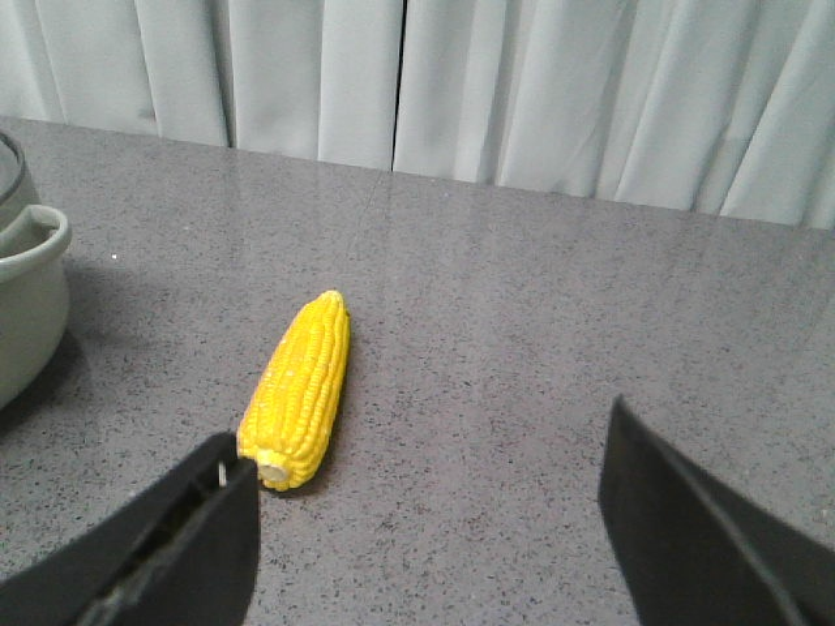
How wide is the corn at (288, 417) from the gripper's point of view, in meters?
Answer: 0.049
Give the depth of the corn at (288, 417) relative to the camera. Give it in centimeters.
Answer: 36.5
